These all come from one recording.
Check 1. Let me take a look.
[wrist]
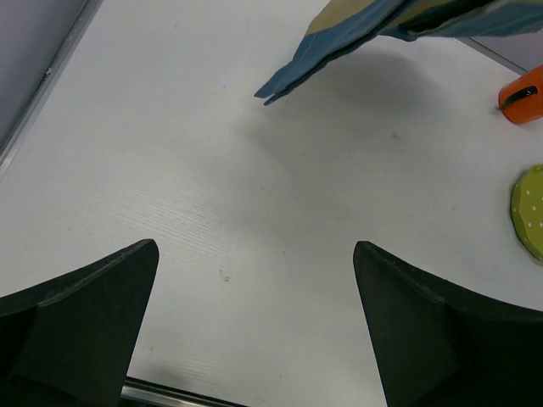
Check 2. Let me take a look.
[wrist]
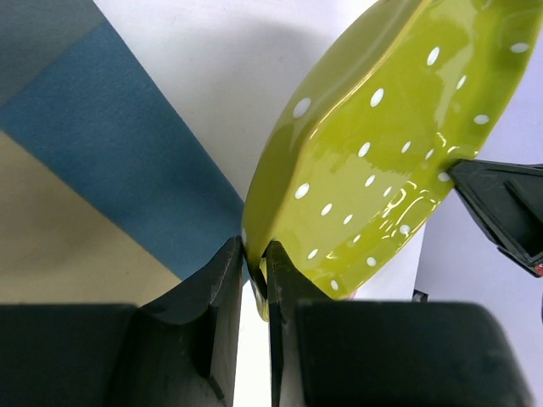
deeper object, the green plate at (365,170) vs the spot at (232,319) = The green plate at (365,170)
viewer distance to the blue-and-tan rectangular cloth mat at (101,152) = 15 centimetres
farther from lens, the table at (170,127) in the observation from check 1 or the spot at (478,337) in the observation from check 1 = The table at (170,127) in the observation from check 1
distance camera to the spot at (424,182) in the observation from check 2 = 24 centimetres
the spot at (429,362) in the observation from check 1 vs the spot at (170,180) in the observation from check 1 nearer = The spot at (429,362) in the observation from check 1
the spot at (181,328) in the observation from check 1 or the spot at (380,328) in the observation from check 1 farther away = The spot at (181,328) in the observation from check 1
